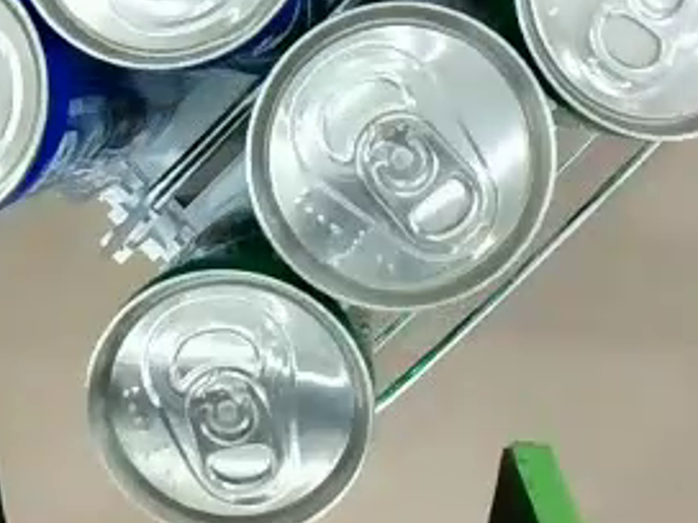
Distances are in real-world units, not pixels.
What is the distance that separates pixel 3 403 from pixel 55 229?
0.225 feet

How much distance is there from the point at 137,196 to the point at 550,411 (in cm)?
15.7

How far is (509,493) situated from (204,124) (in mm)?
182

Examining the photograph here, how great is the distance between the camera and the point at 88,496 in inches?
12.59

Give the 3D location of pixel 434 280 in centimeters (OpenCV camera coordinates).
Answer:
(1.5, 0.3, 15.8)

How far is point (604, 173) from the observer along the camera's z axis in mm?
295

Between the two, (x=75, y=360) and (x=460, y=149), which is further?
(x=75, y=360)

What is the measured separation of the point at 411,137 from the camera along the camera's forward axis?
0.152 meters

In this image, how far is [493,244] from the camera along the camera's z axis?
0.157 m

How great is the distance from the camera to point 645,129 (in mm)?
154

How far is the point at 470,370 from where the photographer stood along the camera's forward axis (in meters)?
0.309

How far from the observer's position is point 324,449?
16.4 cm

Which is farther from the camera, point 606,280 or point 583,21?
point 606,280

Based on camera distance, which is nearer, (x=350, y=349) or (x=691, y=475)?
(x=350, y=349)

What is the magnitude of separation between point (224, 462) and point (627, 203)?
18.4 cm

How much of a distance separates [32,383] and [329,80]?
20.8cm

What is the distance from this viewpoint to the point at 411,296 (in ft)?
0.520

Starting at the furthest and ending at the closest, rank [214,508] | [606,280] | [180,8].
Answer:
[606,280], [214,508], [180,8]

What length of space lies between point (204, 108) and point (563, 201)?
0.120 m

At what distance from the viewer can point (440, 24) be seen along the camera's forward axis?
0.484 ft

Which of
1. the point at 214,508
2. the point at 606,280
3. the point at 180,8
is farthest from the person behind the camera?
the point at 606,280

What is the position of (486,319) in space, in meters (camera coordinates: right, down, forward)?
(0.046, 0.019, 0.305)

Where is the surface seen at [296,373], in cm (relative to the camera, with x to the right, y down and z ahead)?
(-0.9, 1.9, 16.0)
